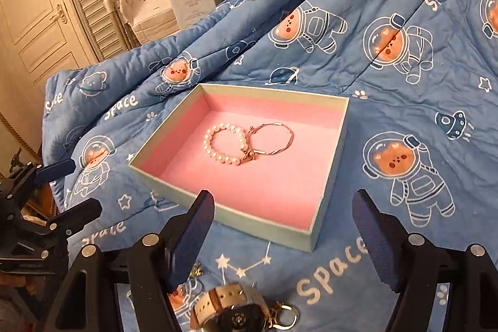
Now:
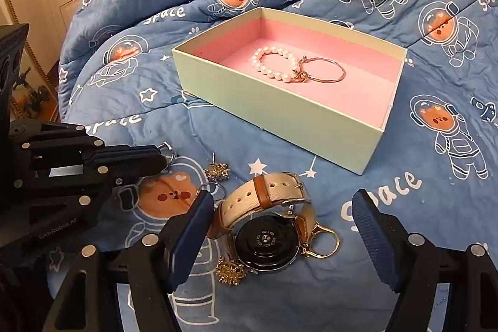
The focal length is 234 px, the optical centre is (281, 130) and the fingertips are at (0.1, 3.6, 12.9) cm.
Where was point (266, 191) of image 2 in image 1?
[218, 301]
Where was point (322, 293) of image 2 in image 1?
out of view
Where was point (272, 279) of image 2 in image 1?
out of view
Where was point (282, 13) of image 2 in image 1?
[221, 87]
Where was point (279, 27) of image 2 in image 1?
[222, 99]
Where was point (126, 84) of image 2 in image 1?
[104, 192]
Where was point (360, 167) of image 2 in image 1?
[310, 245]
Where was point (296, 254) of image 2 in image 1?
[263, 328]
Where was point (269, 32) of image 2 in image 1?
[215, 105]
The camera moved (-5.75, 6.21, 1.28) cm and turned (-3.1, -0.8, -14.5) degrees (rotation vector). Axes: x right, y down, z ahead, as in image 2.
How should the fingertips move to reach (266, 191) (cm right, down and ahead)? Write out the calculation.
Same point in image 1: (218, 301)
Lens distortion: too large to triangulate
Depth by eye: about 10.4 cm
Right of the camera = (x - centre x) * depth / focal length = (266 - 281) * 10.4 / 234 = -0.7 cm
Down from the camera = (y - centre y) * depth / focal length = (191 - 130) * 10.4 / 234 = 2.7 cm
Offset = (right, down, depth) - fingertips = (-0.7, 2.7, 10.4) - (0.1, 3.6, 12.9) = (-0.8, -0.9, -2.5) cm
Would the fingertips close on that exact spot? maybe
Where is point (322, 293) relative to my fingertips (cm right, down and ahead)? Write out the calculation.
Same point in image 1: out of view, so can't triangulate
Depth by eye: about 11.0 cm
Right of the camera: about 2.4 cm
Down from the camera: about 9.4 cm
Offset = (right, down, depth) - fingertips = (2.4, 9.4, 11.0) - (0.1, 3.6, 12.9) = (2.3, 5.8, -1.9) cm
Would the fingertips close on that exact spot? no
